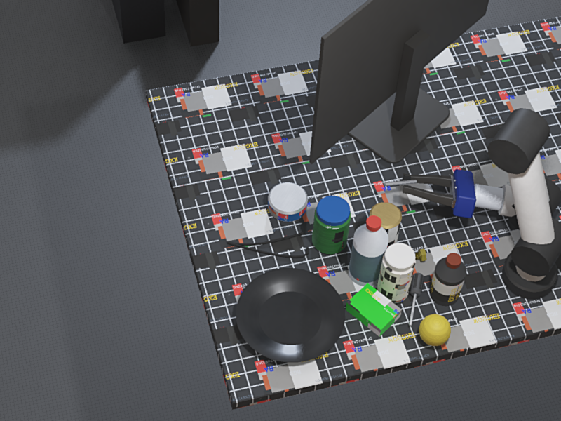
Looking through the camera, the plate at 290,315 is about 2.48 m away.
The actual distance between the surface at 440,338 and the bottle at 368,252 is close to 0.22 m.
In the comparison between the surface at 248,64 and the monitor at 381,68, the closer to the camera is the monitor at 381,68.
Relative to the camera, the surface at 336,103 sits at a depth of 2.47 m.
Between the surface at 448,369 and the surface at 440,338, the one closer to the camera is the surface at 440,338.
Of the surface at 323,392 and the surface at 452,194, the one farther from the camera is the surface at 323,392.
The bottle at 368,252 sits 2.42 m from the camera.
